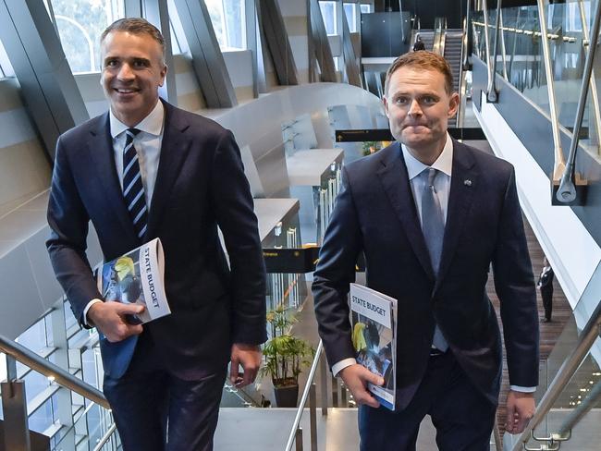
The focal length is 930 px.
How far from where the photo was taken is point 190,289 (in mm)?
2678

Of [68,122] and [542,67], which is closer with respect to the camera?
[542,67]

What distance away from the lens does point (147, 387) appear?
274 cm

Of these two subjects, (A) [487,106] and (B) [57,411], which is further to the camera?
(A) [487,106]

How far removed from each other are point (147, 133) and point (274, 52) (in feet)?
69.9

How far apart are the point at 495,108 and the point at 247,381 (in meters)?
9.24

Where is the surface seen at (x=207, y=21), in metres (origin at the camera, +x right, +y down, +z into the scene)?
(-1.62, -3.56, 16.17)

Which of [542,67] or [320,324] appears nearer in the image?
[320,324]

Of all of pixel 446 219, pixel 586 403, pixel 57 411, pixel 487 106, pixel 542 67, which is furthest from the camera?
pixel 487 106

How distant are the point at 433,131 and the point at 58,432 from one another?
96.7 inches

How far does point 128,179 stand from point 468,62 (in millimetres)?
15255

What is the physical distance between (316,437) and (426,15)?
36.4m

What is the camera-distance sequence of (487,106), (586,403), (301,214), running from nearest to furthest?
(586,403) → (487,106) → (301,214)

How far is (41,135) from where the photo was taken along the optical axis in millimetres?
9789

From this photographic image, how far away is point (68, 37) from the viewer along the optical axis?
451 inches

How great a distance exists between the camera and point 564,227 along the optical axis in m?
5.64

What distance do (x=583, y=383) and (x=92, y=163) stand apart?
231cm

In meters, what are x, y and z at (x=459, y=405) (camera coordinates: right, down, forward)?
(0.45, 0.52, 2.65)

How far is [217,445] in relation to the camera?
642cm

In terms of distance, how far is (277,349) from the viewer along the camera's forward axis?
13.6m

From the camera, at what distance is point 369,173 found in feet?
8.52

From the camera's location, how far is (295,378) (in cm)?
1429

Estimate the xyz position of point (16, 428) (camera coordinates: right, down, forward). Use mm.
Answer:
(-1019, 727, 3320)
